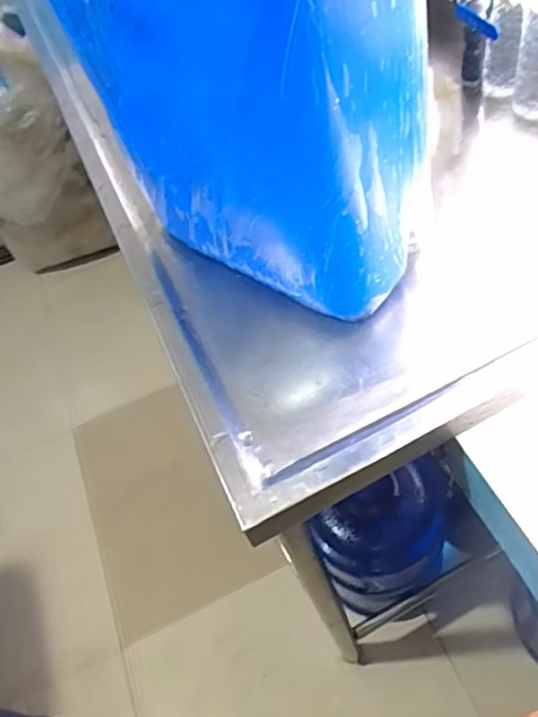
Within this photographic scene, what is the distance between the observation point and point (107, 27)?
48.2 cm

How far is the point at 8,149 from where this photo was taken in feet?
5.145

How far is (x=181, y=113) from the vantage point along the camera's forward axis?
0.492 metres

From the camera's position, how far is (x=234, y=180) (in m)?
0.528

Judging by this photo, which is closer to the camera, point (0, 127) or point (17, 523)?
point (0, 127)

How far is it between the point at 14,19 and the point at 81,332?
90.7 centimetres

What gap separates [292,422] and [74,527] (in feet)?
5.830

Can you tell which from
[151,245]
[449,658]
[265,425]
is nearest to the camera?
[265,425]

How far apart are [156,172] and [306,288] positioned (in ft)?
0.602

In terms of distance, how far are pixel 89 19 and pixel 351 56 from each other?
0.754 feet

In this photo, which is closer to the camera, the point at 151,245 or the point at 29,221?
the point at 151,245

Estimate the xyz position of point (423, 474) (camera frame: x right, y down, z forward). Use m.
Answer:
(0.274, 0.202, 1.026)

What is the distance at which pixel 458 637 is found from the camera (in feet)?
3.874

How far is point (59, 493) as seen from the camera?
2080mm

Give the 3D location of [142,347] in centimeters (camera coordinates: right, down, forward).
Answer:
(-40.7, -4.2, 207.2)

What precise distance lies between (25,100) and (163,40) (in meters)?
1.213

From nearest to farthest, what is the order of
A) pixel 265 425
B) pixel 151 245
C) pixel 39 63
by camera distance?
pixel 265 425
pixel 151 245
pixel 39 63

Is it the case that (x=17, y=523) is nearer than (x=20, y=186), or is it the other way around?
(x=20, y=186)

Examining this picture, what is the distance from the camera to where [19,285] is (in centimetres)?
198.0

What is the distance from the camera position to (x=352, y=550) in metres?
0.979

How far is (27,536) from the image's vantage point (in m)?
2.116

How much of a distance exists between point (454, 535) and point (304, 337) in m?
0.760

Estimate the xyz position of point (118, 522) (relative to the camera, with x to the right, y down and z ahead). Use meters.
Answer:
(-0.498, 0.561, 2.173)
